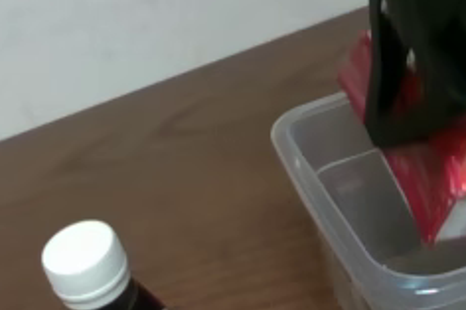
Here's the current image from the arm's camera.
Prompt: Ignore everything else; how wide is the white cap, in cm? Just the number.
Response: 2.9

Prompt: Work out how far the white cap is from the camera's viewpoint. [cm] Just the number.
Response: 23.7

